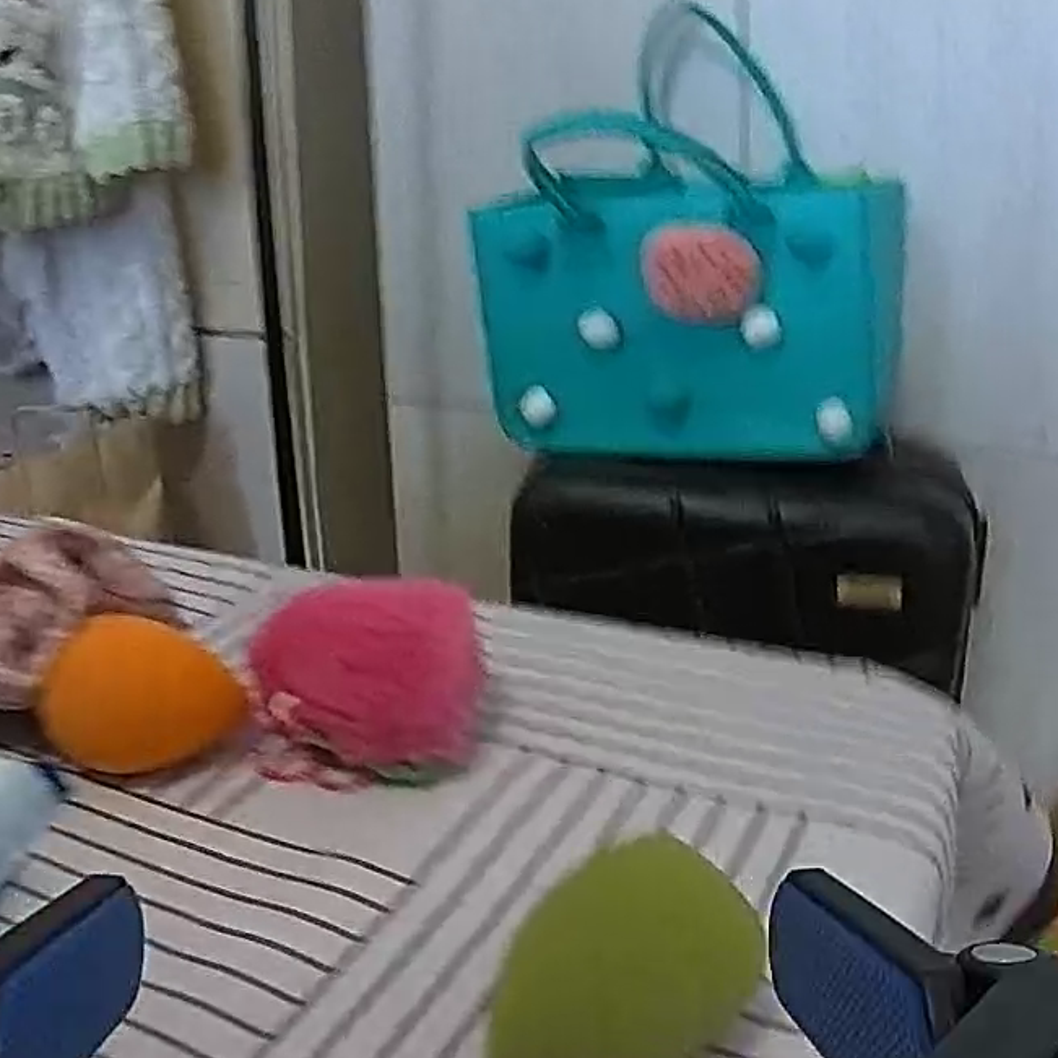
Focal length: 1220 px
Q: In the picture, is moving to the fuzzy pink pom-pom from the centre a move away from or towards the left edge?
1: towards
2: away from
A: 1
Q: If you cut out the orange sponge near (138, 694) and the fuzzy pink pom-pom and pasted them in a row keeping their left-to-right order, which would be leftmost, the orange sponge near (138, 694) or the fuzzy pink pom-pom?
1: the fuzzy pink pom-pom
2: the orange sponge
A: 2
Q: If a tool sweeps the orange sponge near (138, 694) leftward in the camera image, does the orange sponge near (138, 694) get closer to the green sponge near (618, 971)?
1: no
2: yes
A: 1
